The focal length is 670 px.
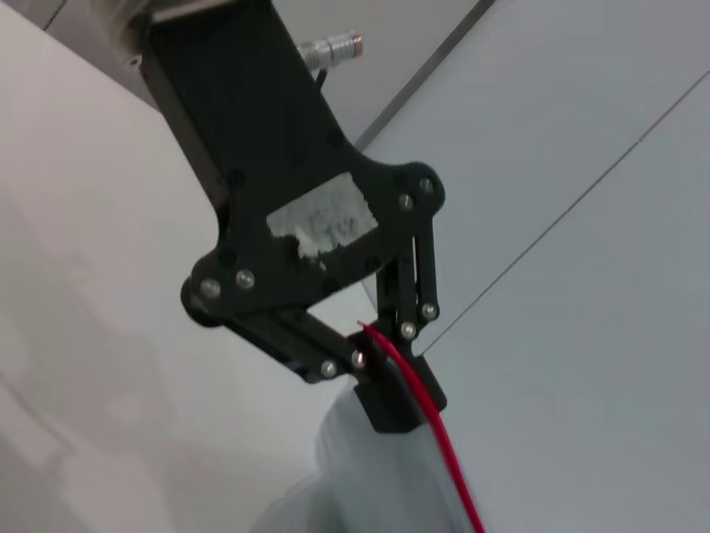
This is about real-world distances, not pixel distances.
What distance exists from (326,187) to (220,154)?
28 mm

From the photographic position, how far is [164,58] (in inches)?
6.49

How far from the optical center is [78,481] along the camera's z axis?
0.213 metres

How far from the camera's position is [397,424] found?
7.09 inches

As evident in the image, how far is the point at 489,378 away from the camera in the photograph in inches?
20.89

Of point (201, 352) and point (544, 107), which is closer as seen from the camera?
point (201, 352)

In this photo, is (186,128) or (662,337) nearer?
(186,128)

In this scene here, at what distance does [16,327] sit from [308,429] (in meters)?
0.140

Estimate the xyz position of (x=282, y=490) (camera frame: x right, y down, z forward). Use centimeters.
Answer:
(-3.3, 9.1, 27.7)

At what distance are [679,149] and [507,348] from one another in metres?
0.191

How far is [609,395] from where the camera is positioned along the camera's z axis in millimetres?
452

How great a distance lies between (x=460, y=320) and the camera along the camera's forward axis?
577 millimetres

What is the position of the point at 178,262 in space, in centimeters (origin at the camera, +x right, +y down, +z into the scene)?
(-9.8, -0.3, 35.8)

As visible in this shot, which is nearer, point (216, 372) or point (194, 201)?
point (216, 372)

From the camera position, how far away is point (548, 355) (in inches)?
19.62

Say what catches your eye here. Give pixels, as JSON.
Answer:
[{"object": "red strip", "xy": [444, 455]}]

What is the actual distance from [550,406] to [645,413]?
2.67 inches

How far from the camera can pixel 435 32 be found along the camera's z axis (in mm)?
729
